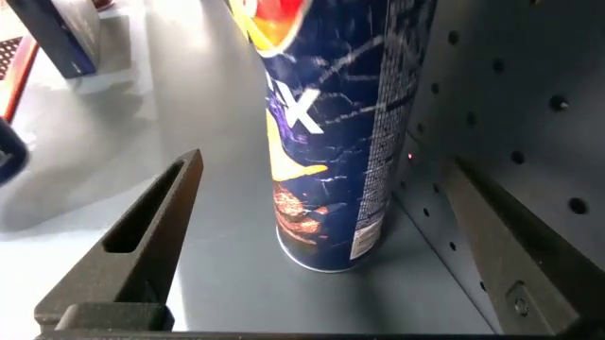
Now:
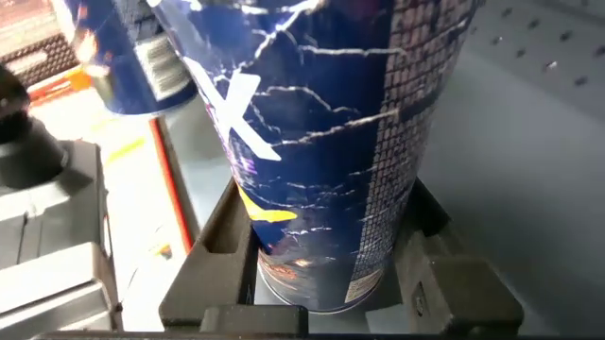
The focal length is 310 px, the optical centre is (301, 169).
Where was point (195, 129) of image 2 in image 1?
[15, 201]
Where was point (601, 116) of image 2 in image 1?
[442, 263]
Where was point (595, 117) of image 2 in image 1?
[435, 263]
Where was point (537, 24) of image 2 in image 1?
hidden
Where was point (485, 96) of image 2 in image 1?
hidden
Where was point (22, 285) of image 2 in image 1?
out of view
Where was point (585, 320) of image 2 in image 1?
out of view
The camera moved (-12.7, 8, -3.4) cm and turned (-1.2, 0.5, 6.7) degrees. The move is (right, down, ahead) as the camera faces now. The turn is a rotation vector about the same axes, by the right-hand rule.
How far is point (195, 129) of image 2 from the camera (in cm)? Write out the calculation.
In image 1: (15, 201)
Lens distortion: small
With the camera's turn undone = (15, 201) rotated by (1.2, -0.5, -6.7) degrees = (16, 228)
Parallax in x = 16 - 195 = -179 px
Pixels from centre = 16 - 301 = -285 px
Depth = (focal length * move right - pixels from centre * move ahead) / parallax = (310 * (-12.7) - (-285) * (-3.4)) / (-179) = (-3937 - 969) / (-179) = -4906 / (-179) = 27.4 cm
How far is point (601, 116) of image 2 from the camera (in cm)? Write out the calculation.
In image 1: (442, 263)
Lens distortion: small
With the camera's turn undone = (442, 263) rotated by (1.2, -0.5, -6.7) degrees = (447, 239)
Parallax in x = 447 - 601 = -154 px
Pixels from centre = 447 - 301 = 146 px
Depth = (focal length * move right - pixels from centre * move ahead) / parallax = (310 * (-12.7) - 146 * (-3.4)) / (-154) = (-3937 - (-496.4)) / (-154) = -3440.6 / (-154) = 22.3 cm
